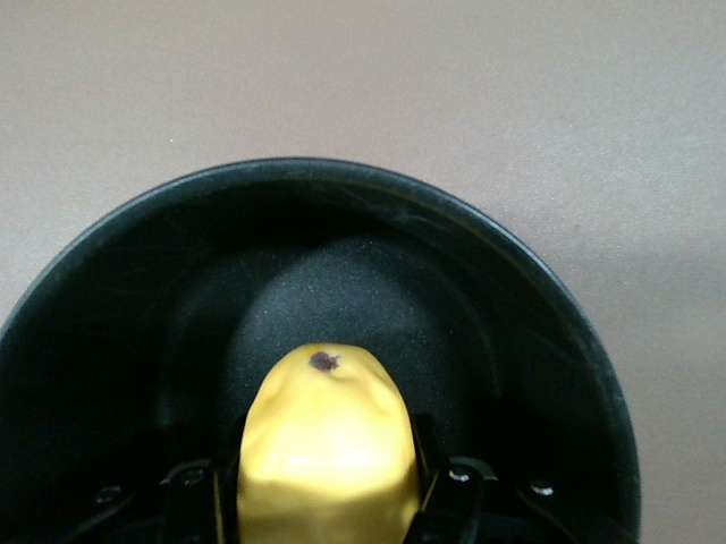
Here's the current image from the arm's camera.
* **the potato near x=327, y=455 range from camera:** 4.0 inches.
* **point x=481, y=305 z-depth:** 7.3 inches.
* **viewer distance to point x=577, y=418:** 4.9 inches.
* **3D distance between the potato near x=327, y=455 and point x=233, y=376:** 4.3 inches.
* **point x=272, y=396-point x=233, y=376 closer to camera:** Point x=272, y=396.
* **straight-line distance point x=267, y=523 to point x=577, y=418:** 3.5 inches.
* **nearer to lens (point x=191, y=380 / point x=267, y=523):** Point x=267, y=523.
